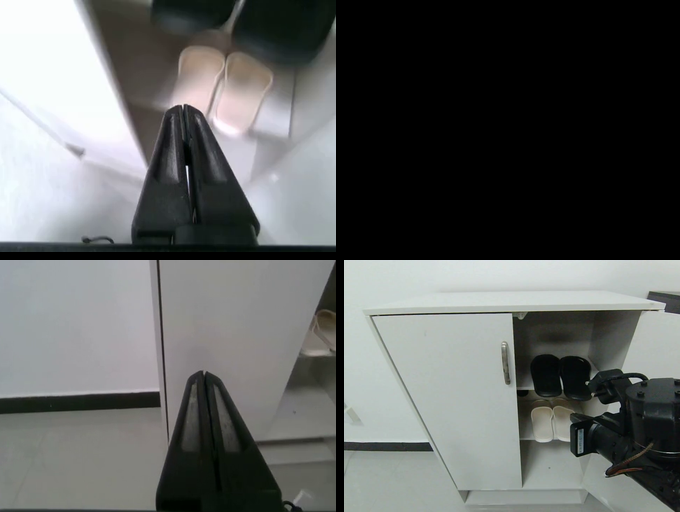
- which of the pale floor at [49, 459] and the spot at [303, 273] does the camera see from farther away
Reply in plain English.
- My answer is the pale floor at [49, 459].
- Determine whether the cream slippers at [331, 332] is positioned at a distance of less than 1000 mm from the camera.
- Yes.
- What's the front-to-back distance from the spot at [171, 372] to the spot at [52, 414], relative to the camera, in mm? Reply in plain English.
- Close to 441 mm.
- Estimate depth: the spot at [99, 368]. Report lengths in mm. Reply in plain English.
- 752 mm.
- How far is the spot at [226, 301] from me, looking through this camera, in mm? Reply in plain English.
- Maybe 337 mm.
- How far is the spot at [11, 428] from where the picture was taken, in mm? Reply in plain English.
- 815 mm.
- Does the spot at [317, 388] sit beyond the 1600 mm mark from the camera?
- No.
